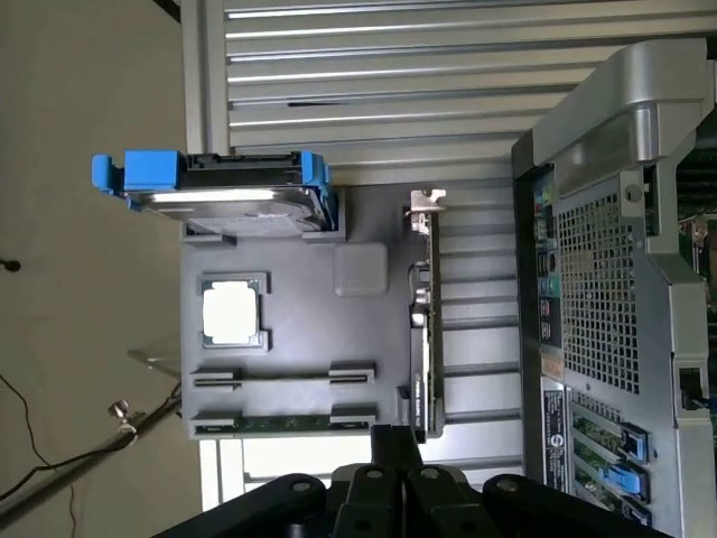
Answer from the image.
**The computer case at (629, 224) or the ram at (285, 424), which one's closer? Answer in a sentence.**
Depth-wise, of the ram at (285, 424) and the computer case at (629, 224), the nearer is the computer case.

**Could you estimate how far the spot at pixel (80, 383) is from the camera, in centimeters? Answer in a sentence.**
Seen from the camera, the spot at pixel (80, 383) lies at a depth of 120.9 cm.

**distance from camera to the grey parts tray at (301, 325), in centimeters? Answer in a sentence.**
In this image, the depth of the grey parts tray at (301, 325) is roughly 36.8 cm.

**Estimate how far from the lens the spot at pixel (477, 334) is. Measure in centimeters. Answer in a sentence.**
The distance between the lens and the spot at pixel (477, 334) is 37.5 cm.

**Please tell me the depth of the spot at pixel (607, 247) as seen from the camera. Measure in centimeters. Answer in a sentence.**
The estimated depth of the spot at pixel (607, 247) from the camera is 25.7 cm.

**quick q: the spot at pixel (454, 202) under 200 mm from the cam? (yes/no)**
No

